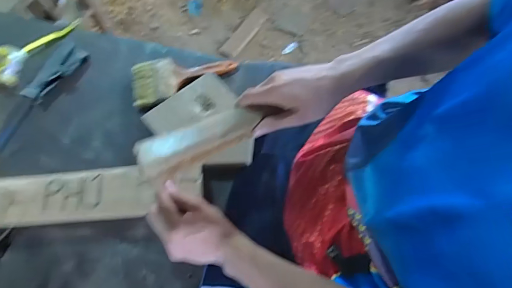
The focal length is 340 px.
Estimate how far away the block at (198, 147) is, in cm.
44.9
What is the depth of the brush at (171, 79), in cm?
62.0
